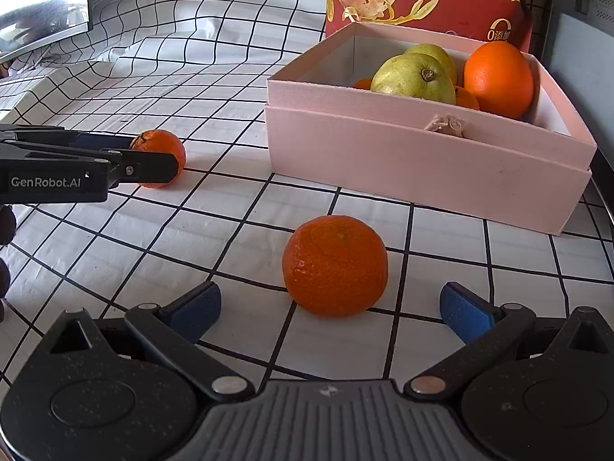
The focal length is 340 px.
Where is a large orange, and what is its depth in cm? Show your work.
Location: (334, 257)
Endpoints: (282, 266), (387, 266)
Apparent size = 387 - 282 = 105 px
Physical size ≈ 4.4 cm
Depth = focal length × physical size / apparent size = 340 × 4.4 / 105 = 14.2 cm
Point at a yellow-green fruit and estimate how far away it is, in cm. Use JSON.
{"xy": [414, 73], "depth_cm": 18.8}
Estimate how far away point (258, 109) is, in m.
0.30
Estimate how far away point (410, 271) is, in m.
0.17
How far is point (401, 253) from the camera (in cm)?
17.6
